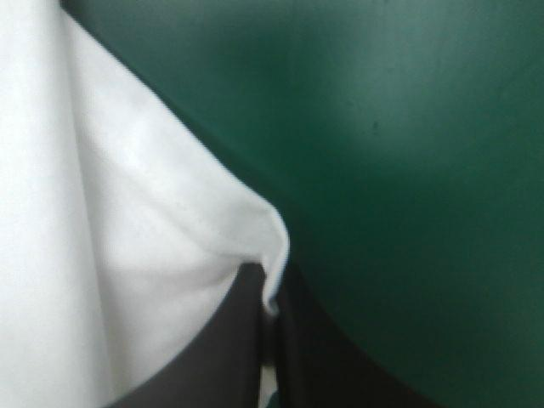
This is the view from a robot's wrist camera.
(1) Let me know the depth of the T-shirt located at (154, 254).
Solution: 0.120 m
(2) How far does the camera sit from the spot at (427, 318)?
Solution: 0.127 m
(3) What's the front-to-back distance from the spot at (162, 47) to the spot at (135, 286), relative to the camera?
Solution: 0.021 m
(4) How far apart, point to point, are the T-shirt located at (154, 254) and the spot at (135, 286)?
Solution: 0.013 m
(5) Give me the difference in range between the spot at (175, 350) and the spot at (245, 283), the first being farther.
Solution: 0.029 m
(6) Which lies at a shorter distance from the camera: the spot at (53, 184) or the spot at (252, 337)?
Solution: the spot at (252, 337)
